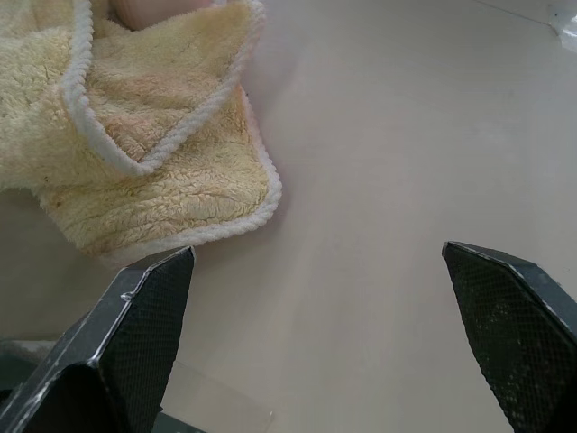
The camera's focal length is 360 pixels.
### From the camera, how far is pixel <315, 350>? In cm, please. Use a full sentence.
Pixel <315, 350> lies at roughly 16.0 cm from the camera.

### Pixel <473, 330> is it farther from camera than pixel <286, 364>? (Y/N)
N

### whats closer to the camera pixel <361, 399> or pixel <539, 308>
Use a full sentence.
In this photo, of pixel <361, 399> and pixel <539, 308>, the one closer to the camera is pixel <539, 308>.

